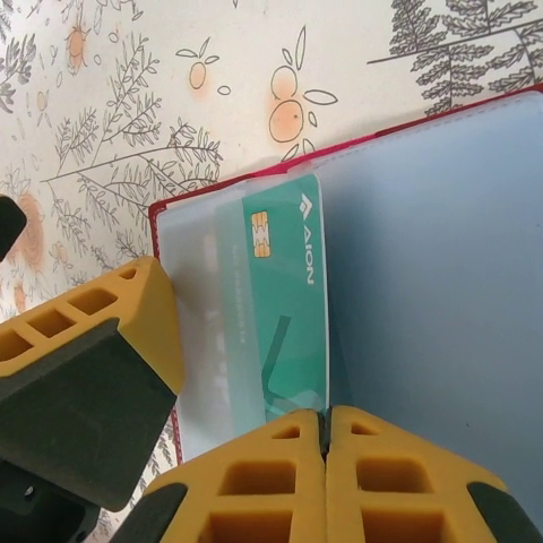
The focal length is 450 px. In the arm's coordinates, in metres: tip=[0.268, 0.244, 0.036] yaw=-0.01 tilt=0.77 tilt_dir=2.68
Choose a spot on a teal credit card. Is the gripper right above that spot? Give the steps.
Teal credit card: pixel (270, 236)
Where the gripper would land: (381, 400)
Error right in the image ≈ -0.023 m
Error up in the image ≈ 0.040 m
Image right, in the arm's axes = (cos(yaw), sin(yaw)) = (cos(-0.01), sin(-0.01)) = (1.000, -0.010)
Image up, in the arm's axes = (-sin(yaw), cos(yaw)) = (0.010, 1.000)
Move = error right × image right + error up × image up = -0.023 × (1.000, -0.010) + 0.040 × (0.010, 1.000) = (-0.023, 0.040) m
Goal = tip + move = (0.268, 0.244) + (-0.023, 0.040) = (0.245, 0.284) m
Length of the move = √((-0.023)² + 0.040²) = 0.046 m
Lined up (within 0.02 m)? 0.046 ≥ 0.02, so no
